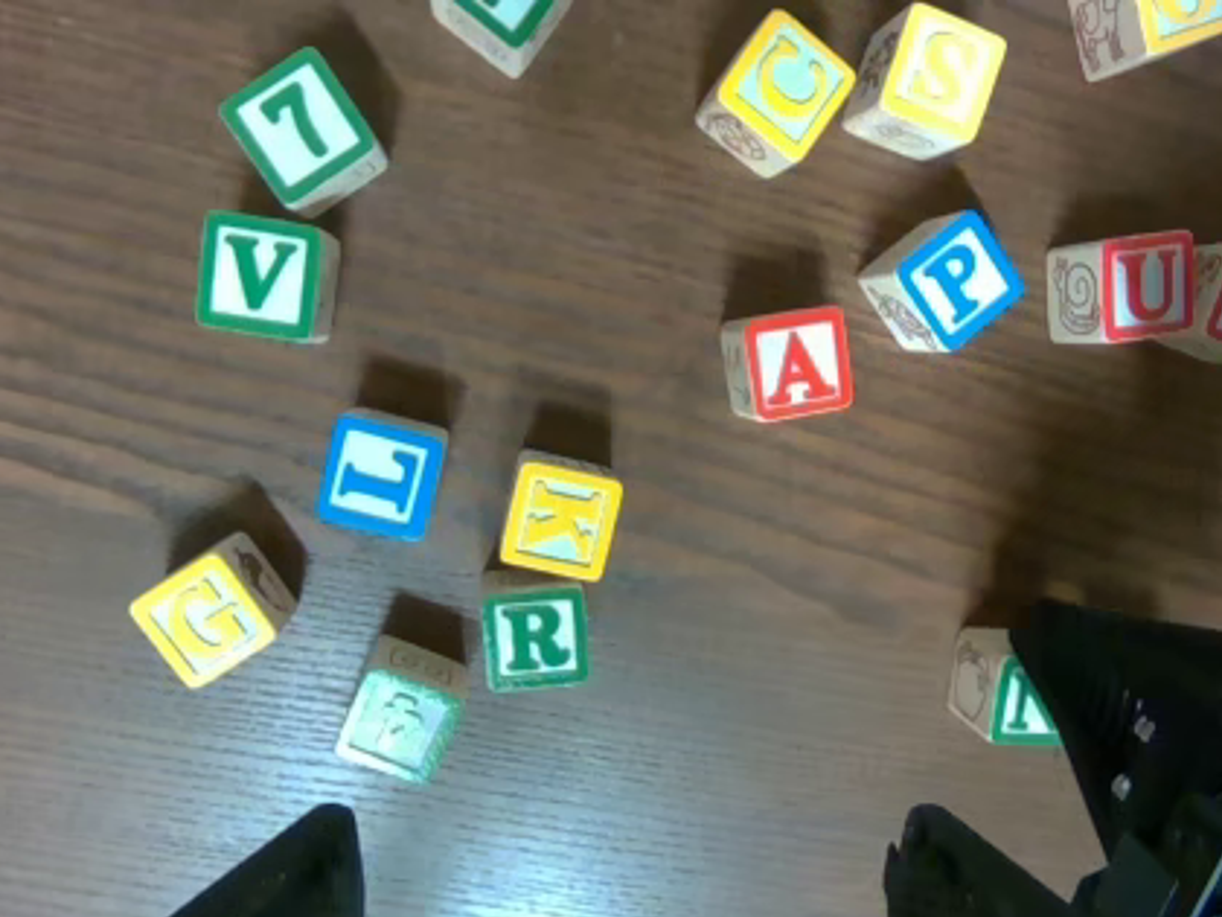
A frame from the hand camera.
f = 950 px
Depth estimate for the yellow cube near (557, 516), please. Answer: 0.271m
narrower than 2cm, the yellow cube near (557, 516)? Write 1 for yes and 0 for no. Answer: 0
